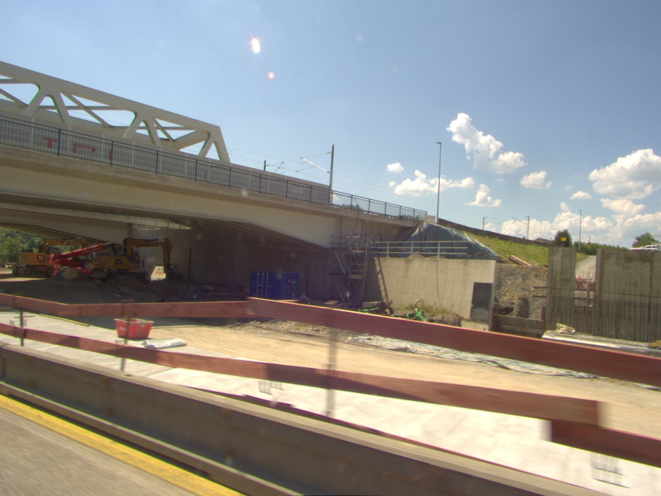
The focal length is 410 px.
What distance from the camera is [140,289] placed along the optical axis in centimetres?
3250

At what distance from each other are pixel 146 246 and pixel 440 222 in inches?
1190

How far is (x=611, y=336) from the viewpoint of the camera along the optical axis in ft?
76.7

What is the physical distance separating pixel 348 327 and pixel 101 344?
11.5m

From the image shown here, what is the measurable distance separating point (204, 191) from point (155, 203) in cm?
290

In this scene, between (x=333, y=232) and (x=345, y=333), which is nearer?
(x=345, y=333)

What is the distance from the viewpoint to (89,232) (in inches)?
1907

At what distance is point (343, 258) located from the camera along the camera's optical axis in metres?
32.4

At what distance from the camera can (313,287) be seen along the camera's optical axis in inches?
1417

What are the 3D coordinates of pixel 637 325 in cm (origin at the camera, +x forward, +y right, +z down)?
(2275, 1741, 424)

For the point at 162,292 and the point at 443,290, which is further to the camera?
the point at 162,292

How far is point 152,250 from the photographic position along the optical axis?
4854cm

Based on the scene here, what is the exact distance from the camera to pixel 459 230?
46243mm

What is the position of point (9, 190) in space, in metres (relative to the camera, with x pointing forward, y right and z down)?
(19.59, -15.32, -2.64)

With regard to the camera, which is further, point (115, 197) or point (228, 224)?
point (228, 224)

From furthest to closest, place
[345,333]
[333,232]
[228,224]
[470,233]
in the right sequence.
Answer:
[470,233] → [333,232] → [228,224] → [345,333]

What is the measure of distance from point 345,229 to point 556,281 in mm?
16535

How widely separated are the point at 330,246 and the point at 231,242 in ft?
40.5

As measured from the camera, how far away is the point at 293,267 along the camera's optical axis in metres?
37.4

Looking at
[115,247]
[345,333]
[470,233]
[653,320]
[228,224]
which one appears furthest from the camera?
[470,233]

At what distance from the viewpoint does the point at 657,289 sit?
22424mm

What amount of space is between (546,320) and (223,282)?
29864 mm

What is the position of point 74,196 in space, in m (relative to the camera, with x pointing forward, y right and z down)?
(21.43, -13.40, -2.57)
